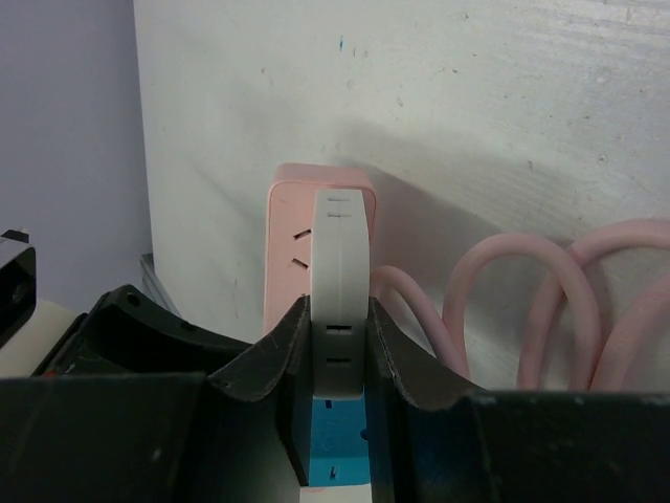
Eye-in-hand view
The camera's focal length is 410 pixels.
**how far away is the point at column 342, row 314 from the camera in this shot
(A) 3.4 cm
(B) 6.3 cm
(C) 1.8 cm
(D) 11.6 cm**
D

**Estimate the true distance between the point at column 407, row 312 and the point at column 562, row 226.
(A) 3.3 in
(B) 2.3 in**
A

